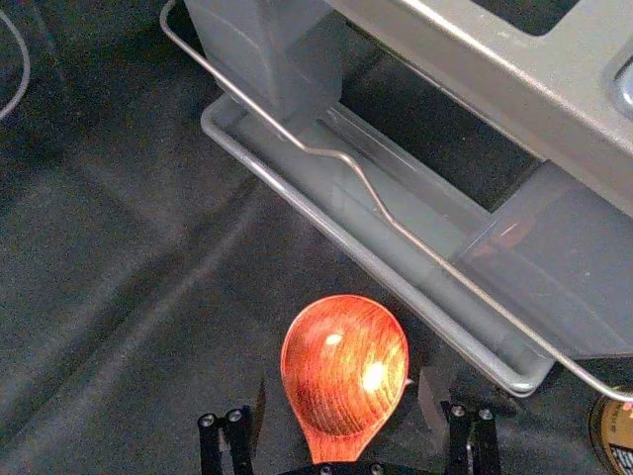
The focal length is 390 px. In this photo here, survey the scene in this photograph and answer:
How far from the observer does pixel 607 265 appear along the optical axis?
0.097m

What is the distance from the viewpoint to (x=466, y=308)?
0.197 metres

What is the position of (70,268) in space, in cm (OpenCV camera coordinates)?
(-14.1, 1.7, 22.2)

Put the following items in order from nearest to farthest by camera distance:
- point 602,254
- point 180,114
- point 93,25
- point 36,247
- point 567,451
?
1. point 602,254
2. point 567,451
3. point 36,247
4. point 180,114
5. point 93,25

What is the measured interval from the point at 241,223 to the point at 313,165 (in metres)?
0.055

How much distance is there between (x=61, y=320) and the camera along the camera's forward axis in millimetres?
212

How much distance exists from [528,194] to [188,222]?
185 mm

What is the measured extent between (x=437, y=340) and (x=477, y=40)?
16.4 cm

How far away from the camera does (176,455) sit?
7.43 inches

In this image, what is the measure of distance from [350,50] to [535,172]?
212 millimetres

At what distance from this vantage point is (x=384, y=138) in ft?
0.765

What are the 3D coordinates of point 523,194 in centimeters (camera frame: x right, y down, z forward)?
(5.5, -1.2, 10.2)

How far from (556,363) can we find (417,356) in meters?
0.073

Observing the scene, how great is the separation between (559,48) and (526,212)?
0.049 m

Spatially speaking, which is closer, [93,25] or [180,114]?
[180,114]

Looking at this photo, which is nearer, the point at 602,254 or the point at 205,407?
the point at 602,254

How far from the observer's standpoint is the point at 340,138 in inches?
9.59

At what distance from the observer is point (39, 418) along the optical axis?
0.643 feet

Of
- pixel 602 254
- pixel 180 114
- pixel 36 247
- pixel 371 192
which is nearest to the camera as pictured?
pixel 602 254

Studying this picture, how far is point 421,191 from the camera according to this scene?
0.749 ft

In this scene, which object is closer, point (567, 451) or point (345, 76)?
point (567, 451)

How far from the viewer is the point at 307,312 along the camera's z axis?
0.612ft

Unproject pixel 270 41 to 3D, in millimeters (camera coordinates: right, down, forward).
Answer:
(-16, -72, 141)
